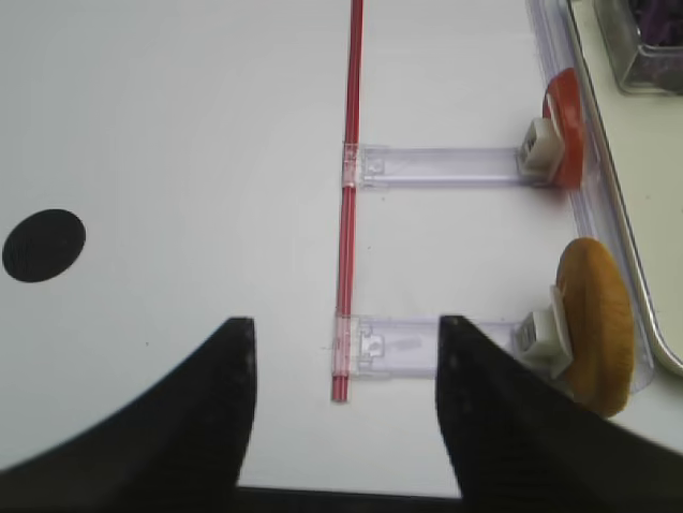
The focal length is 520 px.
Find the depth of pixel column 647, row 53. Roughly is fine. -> roughly 38 cm
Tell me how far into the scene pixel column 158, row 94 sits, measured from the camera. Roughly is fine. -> roughly 45 cm
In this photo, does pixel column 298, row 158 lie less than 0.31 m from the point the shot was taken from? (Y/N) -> N
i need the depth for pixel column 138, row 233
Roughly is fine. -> roughly 39 cm
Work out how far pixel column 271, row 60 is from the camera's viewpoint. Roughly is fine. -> roughly 46 cm
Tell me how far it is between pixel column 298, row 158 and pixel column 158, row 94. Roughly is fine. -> roughly 15 cm
